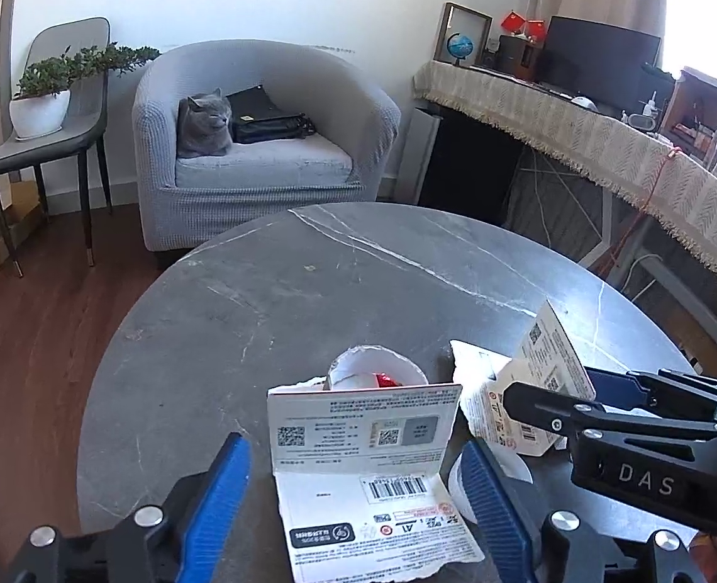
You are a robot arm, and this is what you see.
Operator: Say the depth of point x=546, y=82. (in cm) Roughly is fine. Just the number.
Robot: 139
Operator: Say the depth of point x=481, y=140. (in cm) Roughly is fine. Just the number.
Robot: 149
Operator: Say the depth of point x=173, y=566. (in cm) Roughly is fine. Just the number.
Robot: 6
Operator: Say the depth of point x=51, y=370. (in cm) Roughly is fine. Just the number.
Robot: 71
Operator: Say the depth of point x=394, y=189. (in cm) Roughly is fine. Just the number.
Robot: 176
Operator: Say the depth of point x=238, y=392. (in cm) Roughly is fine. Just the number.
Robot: 18
